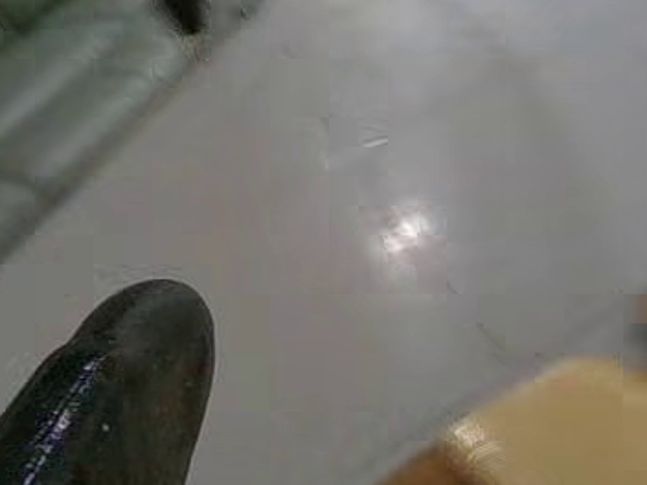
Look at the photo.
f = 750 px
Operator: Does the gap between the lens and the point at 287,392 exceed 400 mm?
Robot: no
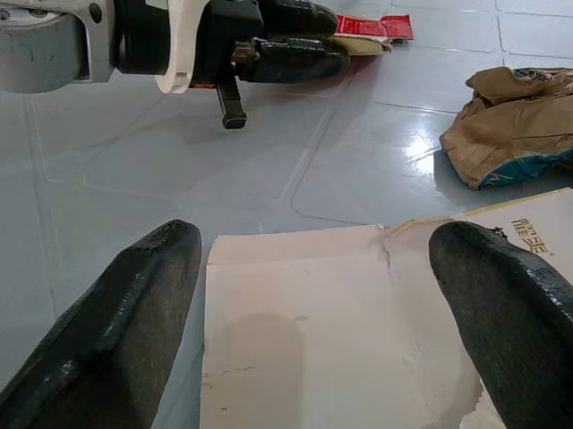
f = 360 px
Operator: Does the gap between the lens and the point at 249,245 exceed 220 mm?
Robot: no
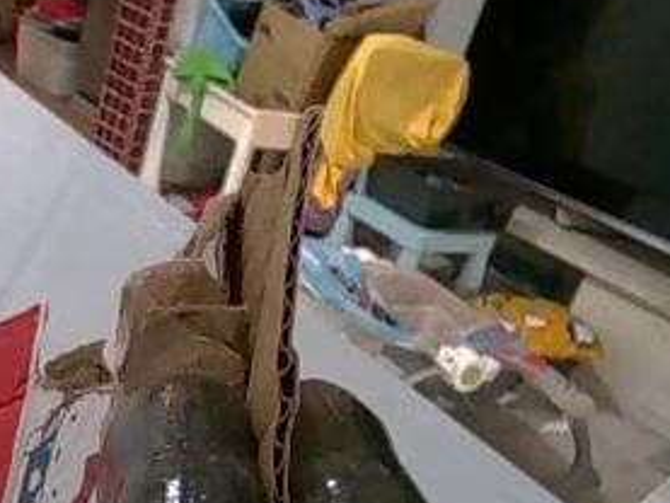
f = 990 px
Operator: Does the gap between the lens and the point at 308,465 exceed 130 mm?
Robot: no
